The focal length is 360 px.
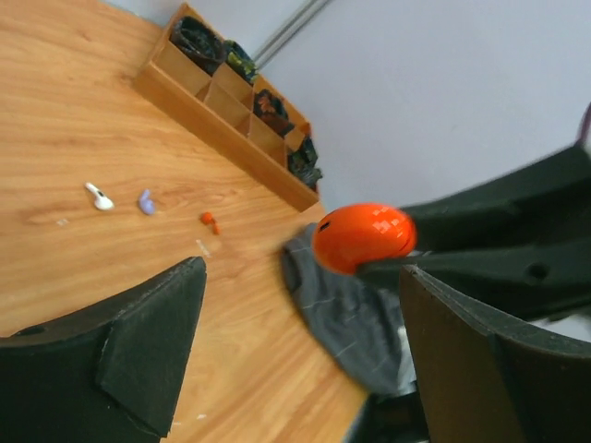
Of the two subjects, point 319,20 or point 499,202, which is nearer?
point 499,202

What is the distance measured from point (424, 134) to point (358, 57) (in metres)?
0.227

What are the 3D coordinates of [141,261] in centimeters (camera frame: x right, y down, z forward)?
(-16.2, 3.8, 36.5)

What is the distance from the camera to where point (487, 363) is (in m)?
0.076

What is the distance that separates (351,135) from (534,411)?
0.799m

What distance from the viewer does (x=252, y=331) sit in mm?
436

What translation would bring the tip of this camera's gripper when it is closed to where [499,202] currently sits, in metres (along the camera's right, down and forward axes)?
(0.102, -0.030, 0.033)

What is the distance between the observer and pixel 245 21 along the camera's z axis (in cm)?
77.2

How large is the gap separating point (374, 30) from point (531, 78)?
0.326 metres

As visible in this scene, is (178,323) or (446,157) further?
(446,157)

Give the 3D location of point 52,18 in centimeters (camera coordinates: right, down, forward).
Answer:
(-30.6, -25.3, 43.8)

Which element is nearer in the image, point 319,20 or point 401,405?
point 401,405

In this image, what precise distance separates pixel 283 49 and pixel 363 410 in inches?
31.27

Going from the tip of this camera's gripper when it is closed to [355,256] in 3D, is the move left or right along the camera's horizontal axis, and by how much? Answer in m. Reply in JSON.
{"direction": "right", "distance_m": 0.026}

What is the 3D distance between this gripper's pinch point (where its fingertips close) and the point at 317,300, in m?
0.384

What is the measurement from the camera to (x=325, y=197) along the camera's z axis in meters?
0.870

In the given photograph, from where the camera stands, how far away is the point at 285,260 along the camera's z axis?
0.544 m

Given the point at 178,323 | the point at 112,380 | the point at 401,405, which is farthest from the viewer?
the point at 401,405

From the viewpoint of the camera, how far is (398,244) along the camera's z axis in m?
0.165

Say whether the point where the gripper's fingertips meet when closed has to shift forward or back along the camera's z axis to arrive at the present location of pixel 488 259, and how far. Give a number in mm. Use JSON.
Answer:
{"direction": "forward", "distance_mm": 20}

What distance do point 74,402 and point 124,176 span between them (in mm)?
380

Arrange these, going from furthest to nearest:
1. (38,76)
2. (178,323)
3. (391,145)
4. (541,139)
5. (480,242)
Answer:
(391,145) → (541,139) → (38,76) → (480,242) → (178,323)

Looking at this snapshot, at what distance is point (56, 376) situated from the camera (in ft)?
0.207

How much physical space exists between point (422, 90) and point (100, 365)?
31.00 inches

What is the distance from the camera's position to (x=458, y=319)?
0.090 meters

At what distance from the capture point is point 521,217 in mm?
191

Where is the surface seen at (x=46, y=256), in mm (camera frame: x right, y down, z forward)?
(-213, 26, 298)
